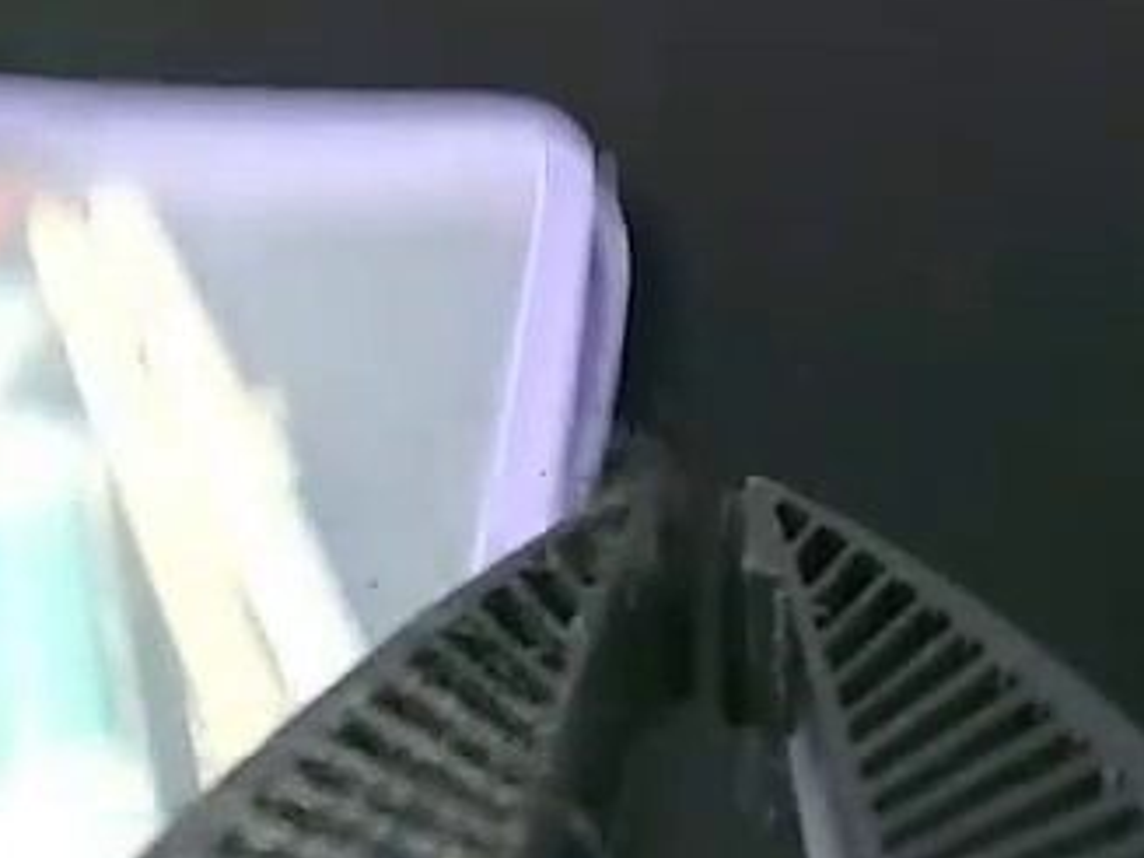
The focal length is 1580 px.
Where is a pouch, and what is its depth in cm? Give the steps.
Location: (201, 425)
Opposite edges: (117, 495), (283, 441)
Size in pixels = sqrt((283 - 117)^2 + (495 - 441)^2) = 175 px
True size: about 2.5 cm
Depth = focal length * true size / size in pixels = 1580 * 2.5 / 175 = 22.6 cm
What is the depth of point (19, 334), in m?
0.263
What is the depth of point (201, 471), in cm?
24.1
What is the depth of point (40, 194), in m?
0.282
